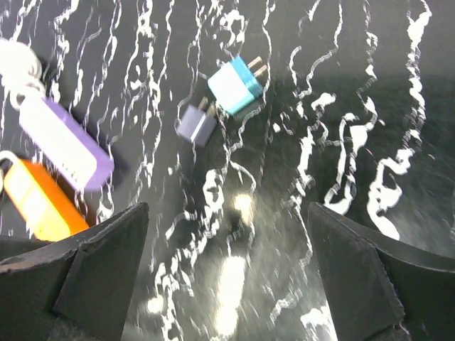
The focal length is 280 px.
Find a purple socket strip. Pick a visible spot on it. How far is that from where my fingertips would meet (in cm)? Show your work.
Where the fingertips would meet: pixel (227, 209), depth: about 14.9 cm
Purple socket strip: pixel (86, 166), depth: about 34.8 cm
Forward = object depth - fingertip depth = 34.8 - 14.9 = 19.9 cm
Right of the fingertips: about -17.9 cm
Down from the fingertips: about -2.8 cm
Straight-line distance = sqrt(forward^2 + right^2 + down^2) = sqrt(19.9^2 + (-17.9)^2 + (-2.8)^2) = 26.9 cm
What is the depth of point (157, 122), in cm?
35.2
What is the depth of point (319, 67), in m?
0.283
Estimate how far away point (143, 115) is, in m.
0.362
